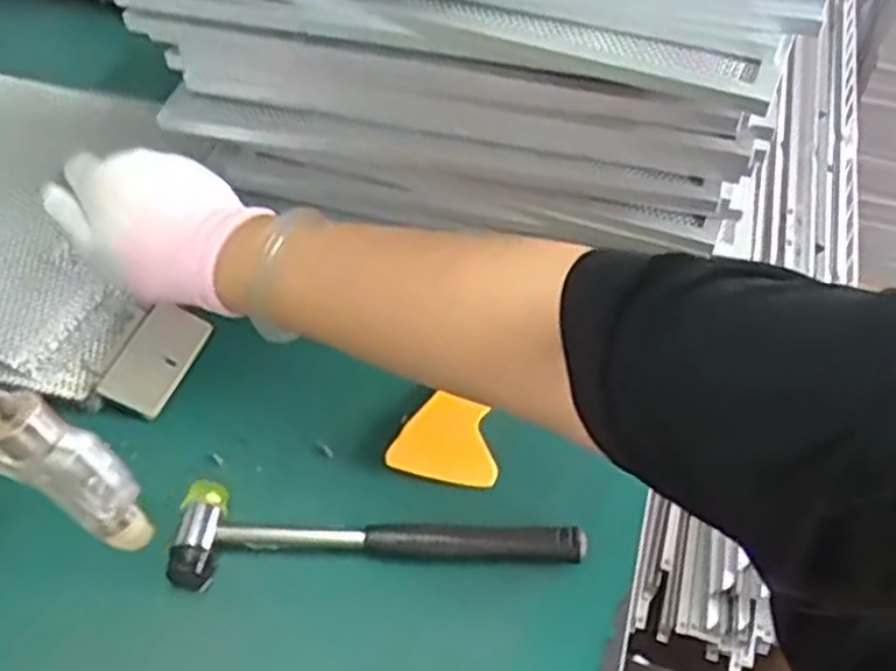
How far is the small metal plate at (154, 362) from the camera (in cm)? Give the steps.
Endpoints: (187, 310), (122, 408)
Physical span ≈ 8.2 cm
Span in pixels = √((187 − 122)² + (408 − 310)²) = 118 px
Focal length ≈ 890 px
Distance = focal length × physical span / span in pixels = 890 × 8.2 / 118 = 61.8 cm
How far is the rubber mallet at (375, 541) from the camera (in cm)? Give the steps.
Endpoints: (172, 535), (586, 535)
Physical span ≈ 25.3 cm
Span in pixels = 586 − 172 = 414 px
Distance = focal length × physical span / span in pixels = 890 × 25.3 / 414 = 54.4 cm
